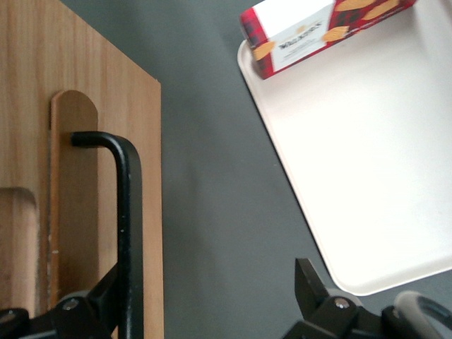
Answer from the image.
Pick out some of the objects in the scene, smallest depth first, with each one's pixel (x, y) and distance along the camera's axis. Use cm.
- red plaid cookie box: [280, 34]; 28.9 cm
- white tray: [360, 128]; 36.1 cm

